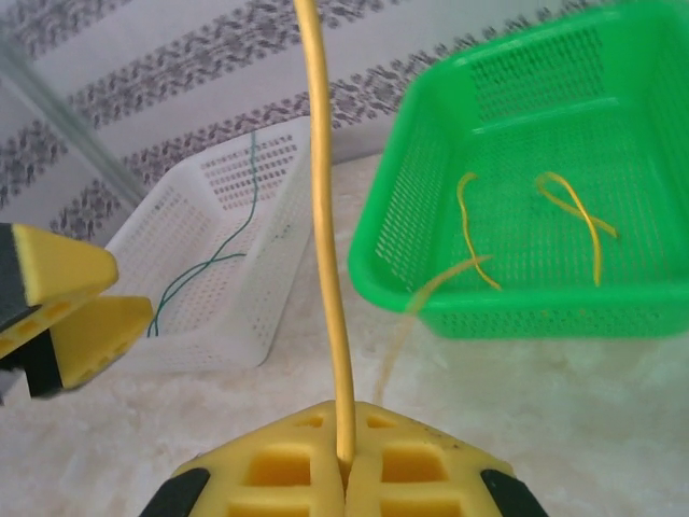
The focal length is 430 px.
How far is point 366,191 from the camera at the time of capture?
1.839 ft

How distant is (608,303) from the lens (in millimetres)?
217

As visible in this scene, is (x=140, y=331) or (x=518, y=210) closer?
(x=140, y=331)

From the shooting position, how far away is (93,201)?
0.810m

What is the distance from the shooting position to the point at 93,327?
0.249 meters

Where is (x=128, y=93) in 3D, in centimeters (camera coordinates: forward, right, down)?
(70.4, -36.3, -28.5)

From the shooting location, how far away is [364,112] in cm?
62.0

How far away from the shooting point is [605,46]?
435 millimetres

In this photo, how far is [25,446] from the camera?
49.8cm

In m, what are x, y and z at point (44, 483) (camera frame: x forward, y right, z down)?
(0.442, -0.316, 0.232)

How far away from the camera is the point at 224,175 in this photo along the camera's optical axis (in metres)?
0.626

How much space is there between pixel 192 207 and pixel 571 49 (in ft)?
1.734

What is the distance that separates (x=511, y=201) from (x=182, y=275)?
43.1 cm

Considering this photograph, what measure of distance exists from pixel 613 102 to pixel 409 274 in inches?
12.15

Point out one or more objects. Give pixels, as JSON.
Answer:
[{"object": "yellow cable", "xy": [327, 237]}]

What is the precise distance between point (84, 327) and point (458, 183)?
0.385m

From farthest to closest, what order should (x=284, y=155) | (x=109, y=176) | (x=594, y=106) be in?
(x=109, y=176) > (x=284, y=155) > (x=594, y=106)

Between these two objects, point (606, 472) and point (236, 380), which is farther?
point (236, 380)
